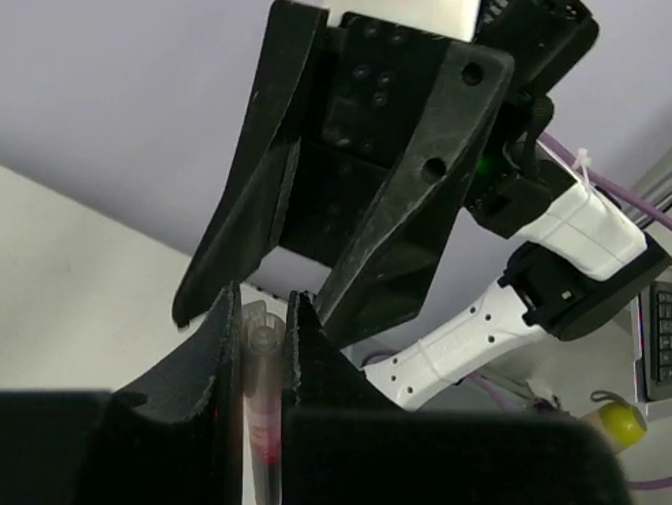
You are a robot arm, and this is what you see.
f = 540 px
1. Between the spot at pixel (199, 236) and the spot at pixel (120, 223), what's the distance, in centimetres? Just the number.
12.9
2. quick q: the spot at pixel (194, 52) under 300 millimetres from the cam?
nope
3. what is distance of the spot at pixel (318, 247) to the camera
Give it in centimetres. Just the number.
22.9
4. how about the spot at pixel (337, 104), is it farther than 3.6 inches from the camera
yep
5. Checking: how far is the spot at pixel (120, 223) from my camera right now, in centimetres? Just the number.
83.4
